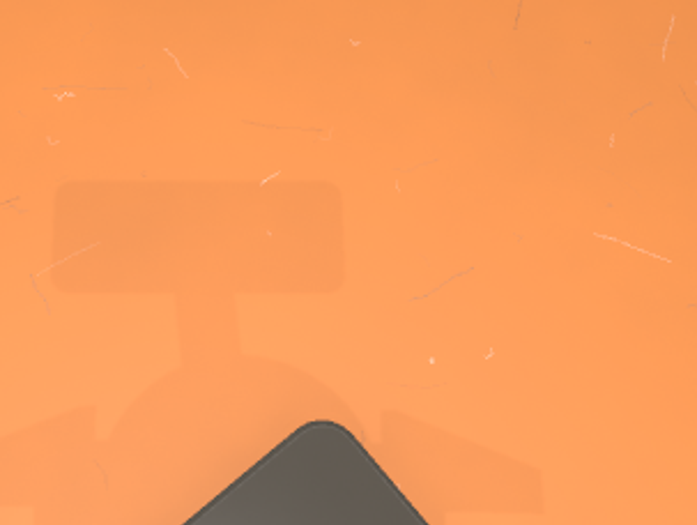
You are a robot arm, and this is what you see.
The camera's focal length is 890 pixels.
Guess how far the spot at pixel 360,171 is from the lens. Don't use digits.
ten inches
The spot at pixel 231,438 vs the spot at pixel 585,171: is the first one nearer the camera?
yes
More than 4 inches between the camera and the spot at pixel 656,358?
yes
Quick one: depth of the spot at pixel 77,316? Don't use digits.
nine inches
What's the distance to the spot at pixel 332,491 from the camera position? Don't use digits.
nine inches
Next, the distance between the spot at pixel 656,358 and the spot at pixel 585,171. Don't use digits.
two inches
